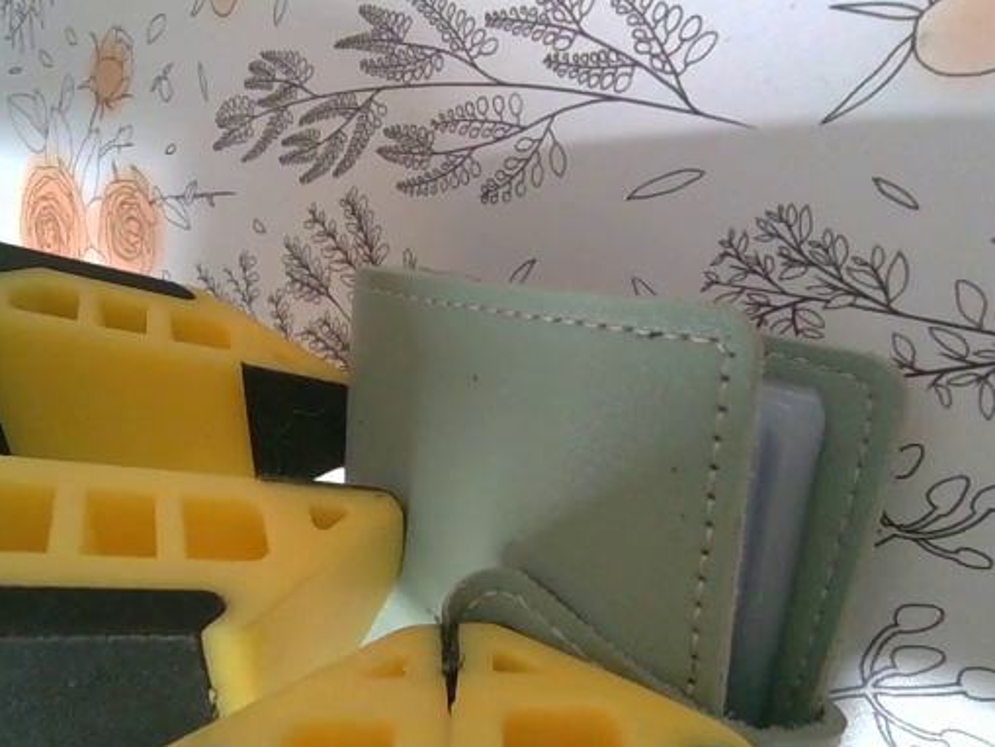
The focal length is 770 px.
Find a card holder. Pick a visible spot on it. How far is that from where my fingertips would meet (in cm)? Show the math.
Where the fingertips would meet: pixel (449, 663), depth ≈ 9.3 cm
Card holder: pixel (562, 440), depth ≈ 8.6 cm
Ahead = object depth - fingertip depth = 8.6 - 9.3 = -0.7 cm
Right of the fingertips ≈ 1.3 cm
Down from the fingertips ≈ -2.8 cm
Distance = √(ahead² + right² + down²) = √((-0.7)² + 1.3² + (-2.8)²) = 3.2 cm
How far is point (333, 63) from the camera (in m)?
0.14
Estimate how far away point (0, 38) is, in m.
0.22
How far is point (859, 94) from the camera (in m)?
0.09
